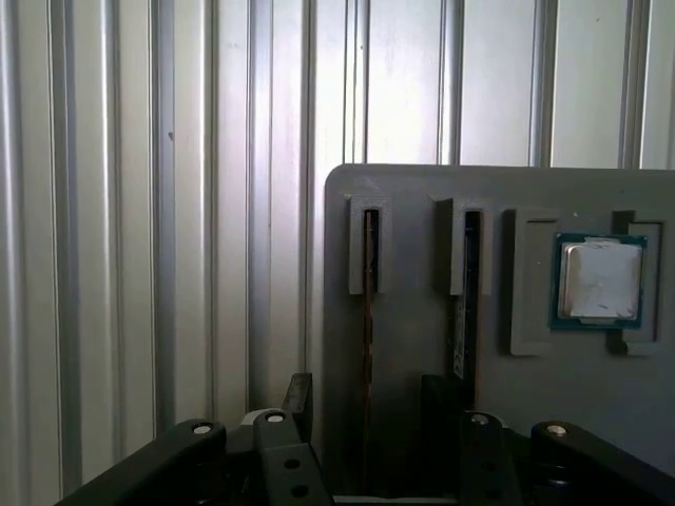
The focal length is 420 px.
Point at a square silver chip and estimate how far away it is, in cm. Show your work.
Location: (601, 269)
Edge pixels: (597, 320), (603, 238)
Apparent span = √((603 − 597)² + (320 − 238)²) = 82 px
Physical span ≈ 3.2 cm
Depth = focal length × physical span ÷ apparent span = 420 × 3.2 ÷ 82 = 16.4 cm
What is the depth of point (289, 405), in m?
0.12
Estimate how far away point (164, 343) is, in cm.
17.6
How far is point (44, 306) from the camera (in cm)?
17.3
